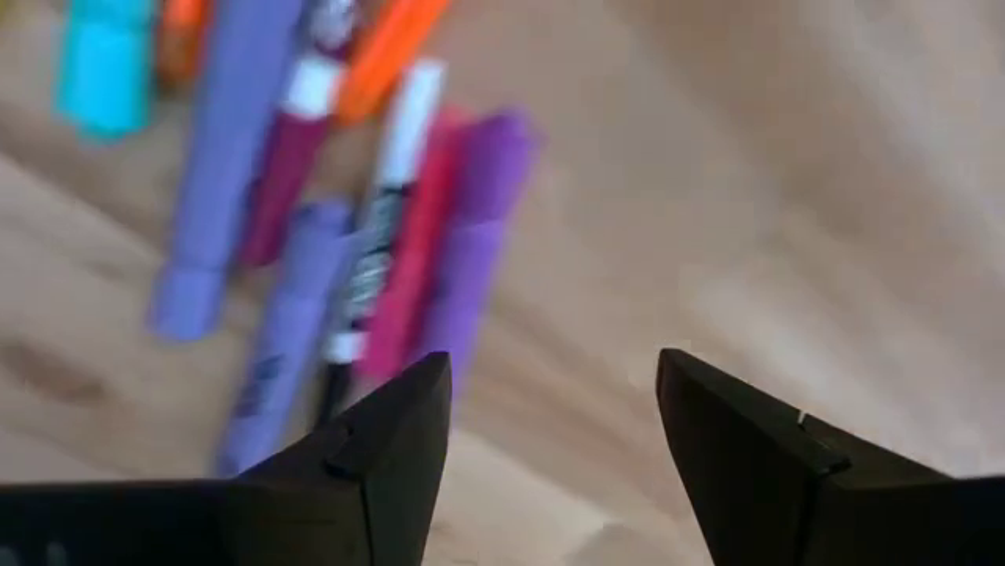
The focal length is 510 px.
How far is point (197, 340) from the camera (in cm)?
16.6
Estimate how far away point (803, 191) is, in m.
0.153
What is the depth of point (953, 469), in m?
0.209
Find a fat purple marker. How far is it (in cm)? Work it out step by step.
Pixel: (500, 148)
Edge pixels: (443, 237), (500, 256)
Span in the image = sqrt((500 - 443)**2 + (256 - 237)**2) = 60 px
Real span ~ 1.6 cm
Depth = focal length * real span / span in the image = 510 * 1.6 / 60 = 13.6 cm
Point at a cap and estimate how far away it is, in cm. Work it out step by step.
Pixel: (186, 301)
Edge pixels: (153, 298), (220, 308)
Span in the image = sqrt((220 - 153)**2 + (308 - 298)**2) = 68 px
Real span ~ 1.9 cm
Depth = focal length * real span / span in the image = 510 * 1.9 / 68 = 14.2 cm
